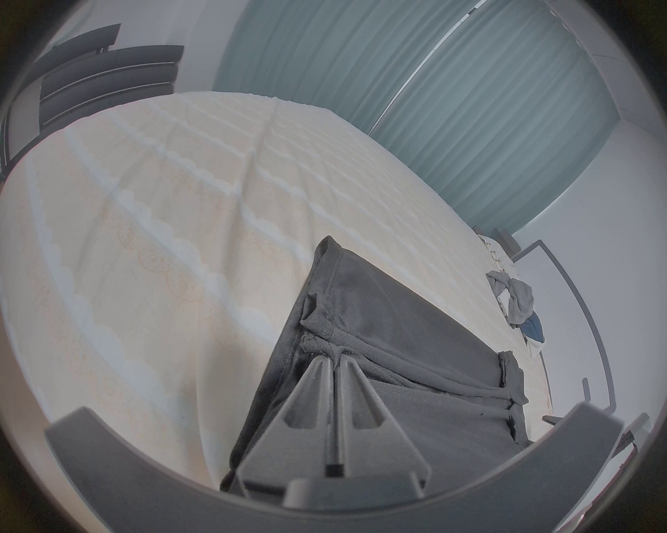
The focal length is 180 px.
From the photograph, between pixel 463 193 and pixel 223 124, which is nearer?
pixel 223 124

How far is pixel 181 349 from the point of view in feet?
0.245

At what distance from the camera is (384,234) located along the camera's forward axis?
27.1cm

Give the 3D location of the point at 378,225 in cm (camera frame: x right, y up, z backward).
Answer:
(7.4, 6.6, -27.8)

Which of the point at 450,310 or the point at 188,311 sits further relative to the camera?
the point at 450,310

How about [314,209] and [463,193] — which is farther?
[463,193]

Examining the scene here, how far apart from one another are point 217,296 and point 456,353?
0.263 metres

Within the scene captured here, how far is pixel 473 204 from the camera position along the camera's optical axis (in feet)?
4.398

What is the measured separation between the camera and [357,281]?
15.9 centimetres

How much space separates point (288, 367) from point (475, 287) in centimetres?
51.1

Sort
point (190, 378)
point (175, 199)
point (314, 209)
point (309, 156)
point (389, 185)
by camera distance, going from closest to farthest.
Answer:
point (190, 378), point (175, 199), point (314, 209), point (309, 156), point (389, 185)

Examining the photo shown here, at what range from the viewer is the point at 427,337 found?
0.575ft

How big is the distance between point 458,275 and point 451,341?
0.235 meters

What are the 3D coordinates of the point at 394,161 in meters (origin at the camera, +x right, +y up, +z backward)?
(0.327, 0.553, -0.836)

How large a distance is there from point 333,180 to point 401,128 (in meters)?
1.366

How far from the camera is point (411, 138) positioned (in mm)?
1161

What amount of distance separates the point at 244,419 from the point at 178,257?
0.353 feet

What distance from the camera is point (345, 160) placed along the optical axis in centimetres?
38.7

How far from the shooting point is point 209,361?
79 mm

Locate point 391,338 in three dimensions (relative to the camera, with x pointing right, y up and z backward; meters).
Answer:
(0.051, -0.063, -0.145)

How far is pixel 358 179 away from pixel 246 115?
287 mm

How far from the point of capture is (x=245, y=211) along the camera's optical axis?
154 mm

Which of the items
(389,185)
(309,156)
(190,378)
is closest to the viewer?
(190,378)
